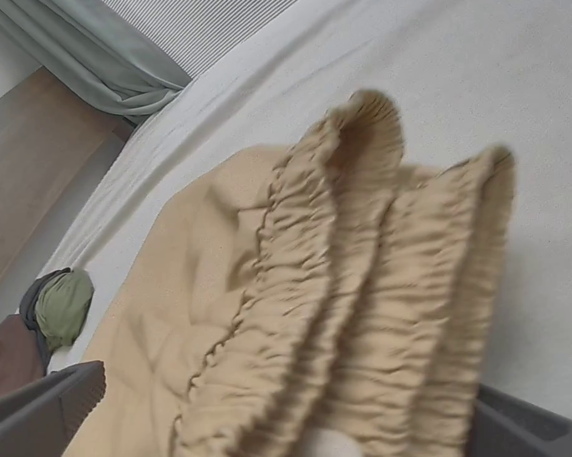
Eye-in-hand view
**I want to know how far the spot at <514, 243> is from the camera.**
Around 10.6 centimetres.

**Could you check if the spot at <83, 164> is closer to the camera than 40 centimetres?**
no

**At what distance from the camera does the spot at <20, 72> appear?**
About 89.1 centimetres from the camera.

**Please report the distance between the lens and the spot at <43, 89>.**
I'd say 93.2 centimetres.

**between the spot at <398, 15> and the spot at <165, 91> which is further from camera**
The spot at <165, 91>, by depth.

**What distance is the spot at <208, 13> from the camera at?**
About 94.8 centimetres.

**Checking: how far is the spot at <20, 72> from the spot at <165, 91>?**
Best guess: 58.7 centimetres.

